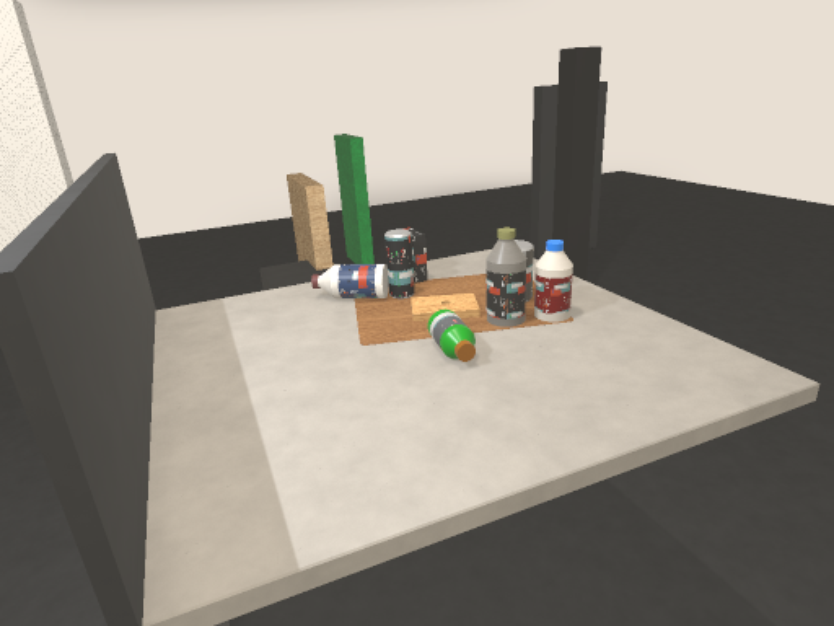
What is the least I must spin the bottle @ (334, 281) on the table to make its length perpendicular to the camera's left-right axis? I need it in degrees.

81

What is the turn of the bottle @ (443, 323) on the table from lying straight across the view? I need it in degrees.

74

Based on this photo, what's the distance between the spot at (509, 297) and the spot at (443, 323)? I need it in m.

0.146

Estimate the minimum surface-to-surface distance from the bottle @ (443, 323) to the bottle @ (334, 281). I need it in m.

0.210

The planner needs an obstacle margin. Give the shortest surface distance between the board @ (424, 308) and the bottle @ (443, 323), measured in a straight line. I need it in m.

0.080

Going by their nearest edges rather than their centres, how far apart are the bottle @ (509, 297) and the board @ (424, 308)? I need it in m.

0.014

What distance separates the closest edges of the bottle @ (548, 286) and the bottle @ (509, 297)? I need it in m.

0.019

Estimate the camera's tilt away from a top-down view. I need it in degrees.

67

